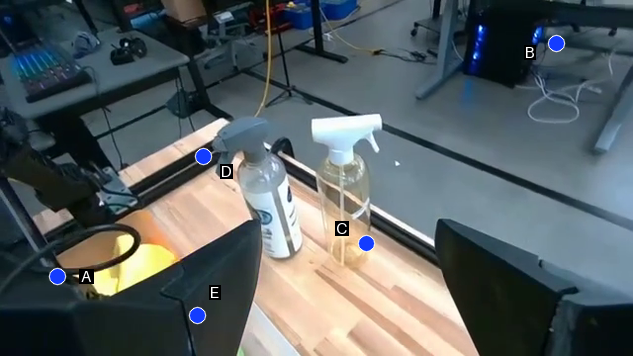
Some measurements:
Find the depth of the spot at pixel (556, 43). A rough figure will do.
269cm
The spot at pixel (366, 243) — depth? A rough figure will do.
52cm
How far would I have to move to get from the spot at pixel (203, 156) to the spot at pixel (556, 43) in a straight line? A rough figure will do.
314cm
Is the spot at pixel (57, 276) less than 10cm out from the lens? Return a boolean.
False
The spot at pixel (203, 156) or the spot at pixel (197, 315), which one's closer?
The spot at pixel (197, 315)
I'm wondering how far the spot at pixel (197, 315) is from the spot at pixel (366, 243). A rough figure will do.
48cm
